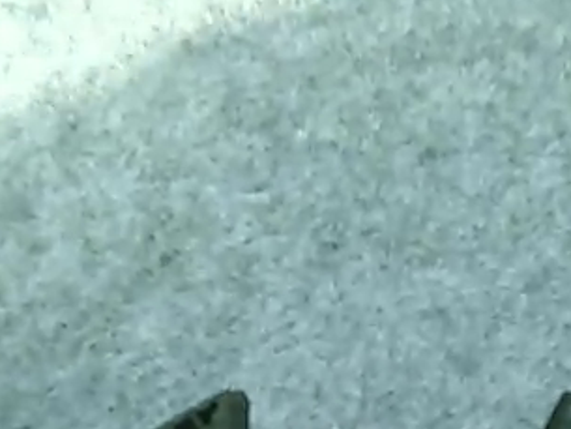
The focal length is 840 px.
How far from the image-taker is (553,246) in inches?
6.01

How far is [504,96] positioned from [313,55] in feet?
0.120

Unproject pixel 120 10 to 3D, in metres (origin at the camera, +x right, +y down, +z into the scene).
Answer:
(-0.030, -0.037, 0.156)

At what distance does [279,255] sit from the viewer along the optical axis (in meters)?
0.148

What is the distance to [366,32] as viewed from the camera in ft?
0.522

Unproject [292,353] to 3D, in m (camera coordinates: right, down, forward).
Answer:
(0.001, 0.024, 0.145)

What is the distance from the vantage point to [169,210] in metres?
0.149

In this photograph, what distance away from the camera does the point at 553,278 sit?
0.496 ft

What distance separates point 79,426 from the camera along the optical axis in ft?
0.461

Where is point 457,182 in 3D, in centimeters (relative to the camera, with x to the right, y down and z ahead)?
(3.2, -0.6, 15.4)

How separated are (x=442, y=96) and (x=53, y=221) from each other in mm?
74

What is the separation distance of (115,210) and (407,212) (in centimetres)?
5.2

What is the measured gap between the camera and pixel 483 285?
5.90 inches

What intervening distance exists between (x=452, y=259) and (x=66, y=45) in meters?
0.079

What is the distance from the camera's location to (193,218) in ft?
0.488

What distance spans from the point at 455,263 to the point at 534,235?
1.6 cm

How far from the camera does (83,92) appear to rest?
0.501 ft
